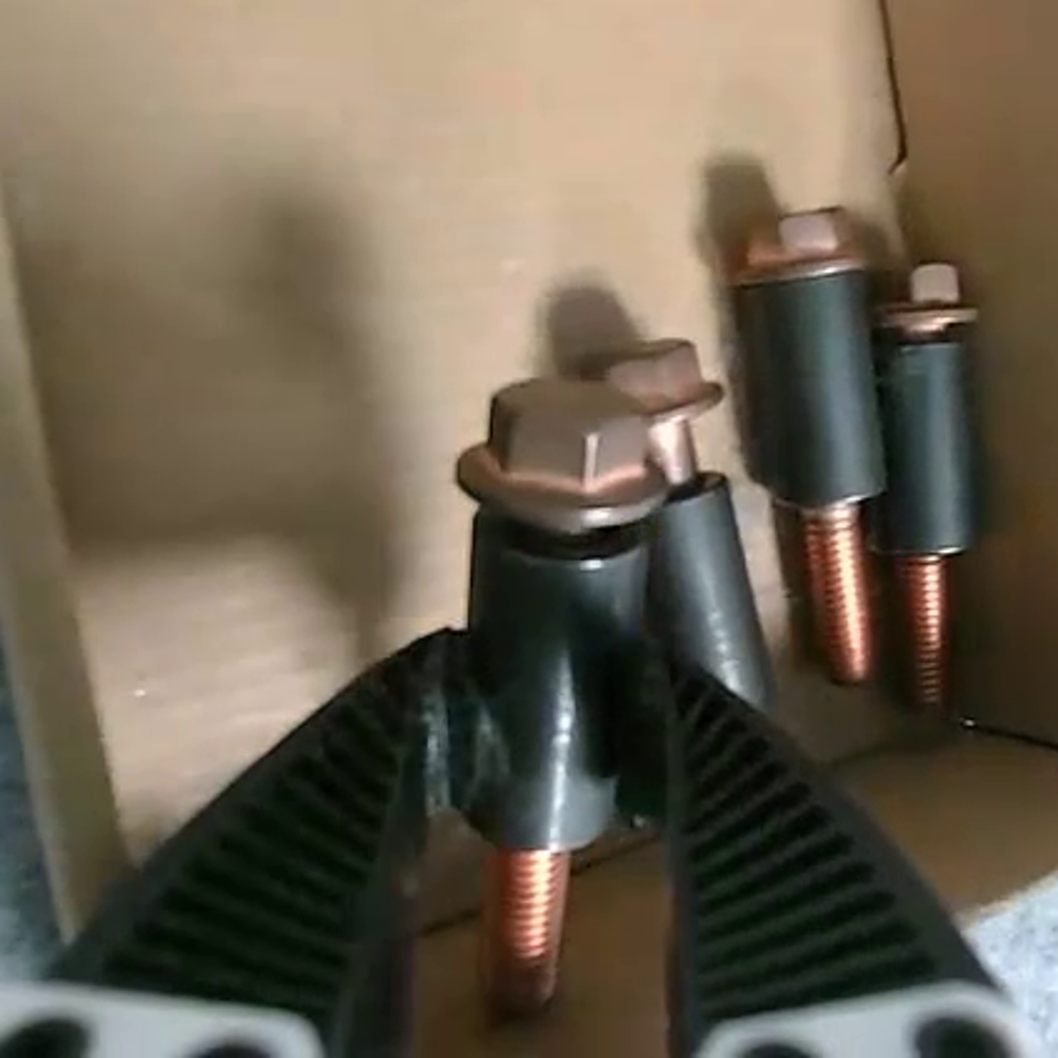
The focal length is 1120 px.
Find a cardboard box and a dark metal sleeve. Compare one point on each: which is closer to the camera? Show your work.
Cardboard box: pixel (293, 146), depth ~ 14.8 cm
Dark metal sleeve: pixel (806, 326), depth ~ 17.4 cm
Compare the depths: 14.8 < 17.4
Answer: cardboard box
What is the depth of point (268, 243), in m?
0.15
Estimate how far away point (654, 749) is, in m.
0.11
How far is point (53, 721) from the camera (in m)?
0.09
